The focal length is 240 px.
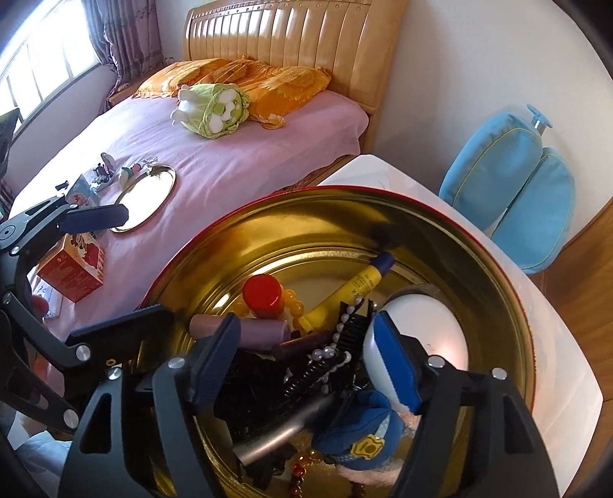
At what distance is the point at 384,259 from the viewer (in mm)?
200

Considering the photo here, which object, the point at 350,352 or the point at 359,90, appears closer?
the point at 350,352

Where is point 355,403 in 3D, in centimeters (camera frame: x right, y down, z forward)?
(3.0, 9.5, 12.7)

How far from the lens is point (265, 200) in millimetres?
144

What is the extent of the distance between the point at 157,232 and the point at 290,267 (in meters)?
0.464

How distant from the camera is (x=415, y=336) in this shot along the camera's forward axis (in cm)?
13.1

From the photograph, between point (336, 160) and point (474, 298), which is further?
point (336, 160)

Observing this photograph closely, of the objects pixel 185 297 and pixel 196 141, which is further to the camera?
pixel 196 141

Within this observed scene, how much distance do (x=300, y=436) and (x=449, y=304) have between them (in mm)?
170

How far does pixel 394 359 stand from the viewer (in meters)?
0.087

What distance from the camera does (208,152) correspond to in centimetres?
64.0

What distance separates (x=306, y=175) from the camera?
776 millimetres

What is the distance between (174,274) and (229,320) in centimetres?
5.5

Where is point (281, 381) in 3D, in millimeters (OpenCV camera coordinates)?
(-17, 80, 134)

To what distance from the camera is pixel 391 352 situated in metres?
0.090

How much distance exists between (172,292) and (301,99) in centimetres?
88.8

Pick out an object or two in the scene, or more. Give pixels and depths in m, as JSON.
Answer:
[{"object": "round red tin", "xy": [492, 300], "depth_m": 0.141}, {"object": "black comb-like clip", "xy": [351, 326], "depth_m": 0.155}]

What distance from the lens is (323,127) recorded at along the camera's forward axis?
708mm
